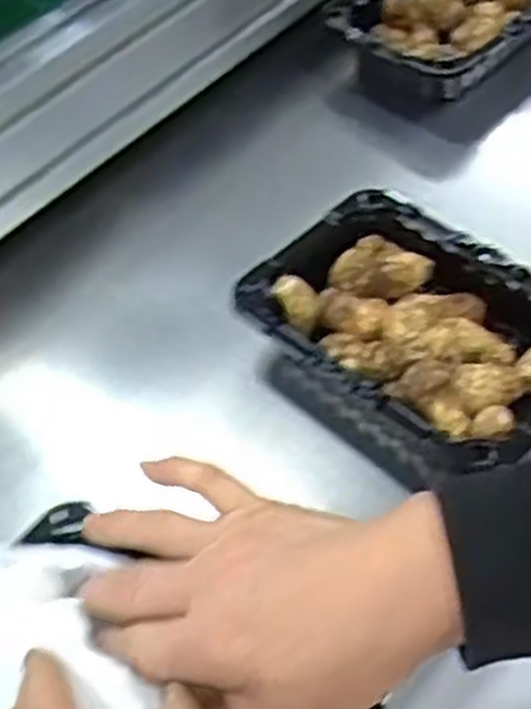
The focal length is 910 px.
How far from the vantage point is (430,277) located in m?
0.53

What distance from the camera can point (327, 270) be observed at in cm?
53.0

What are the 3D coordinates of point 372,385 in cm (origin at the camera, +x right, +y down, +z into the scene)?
(5.5, 1.6, 46.1)

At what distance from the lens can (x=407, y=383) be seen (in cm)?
45.9

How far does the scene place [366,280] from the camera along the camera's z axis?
0.51 m

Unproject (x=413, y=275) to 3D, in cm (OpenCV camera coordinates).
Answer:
(8.5, -4.4, 52.0)

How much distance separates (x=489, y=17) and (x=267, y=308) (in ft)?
1.01

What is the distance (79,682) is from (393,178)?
410 mm

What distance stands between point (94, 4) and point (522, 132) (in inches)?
11.41

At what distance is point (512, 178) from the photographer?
599 mm

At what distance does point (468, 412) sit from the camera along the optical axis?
465 millimetres

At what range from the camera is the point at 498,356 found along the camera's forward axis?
0.49m

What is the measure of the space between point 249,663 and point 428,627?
0.07 metres

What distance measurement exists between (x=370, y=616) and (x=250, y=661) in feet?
0.16

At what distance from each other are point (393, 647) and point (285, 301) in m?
0.24

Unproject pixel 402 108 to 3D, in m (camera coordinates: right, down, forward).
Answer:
(0.099, -0.174, 0.661)

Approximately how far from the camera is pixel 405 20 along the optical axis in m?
0.69

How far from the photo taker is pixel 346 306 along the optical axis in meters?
0.51
